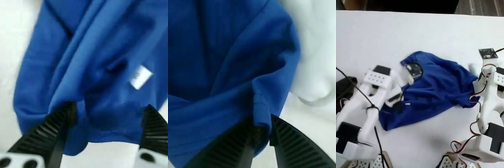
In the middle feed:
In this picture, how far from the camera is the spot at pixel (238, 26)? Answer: 12.9 cm
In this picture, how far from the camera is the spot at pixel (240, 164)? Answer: 9.3 cm
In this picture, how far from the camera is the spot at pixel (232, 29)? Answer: 13.1 cm
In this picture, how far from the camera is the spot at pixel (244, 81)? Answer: 13.8 cm
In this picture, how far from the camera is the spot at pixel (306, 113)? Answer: 15.4 cm
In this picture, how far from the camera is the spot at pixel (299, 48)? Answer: 11.7 cm
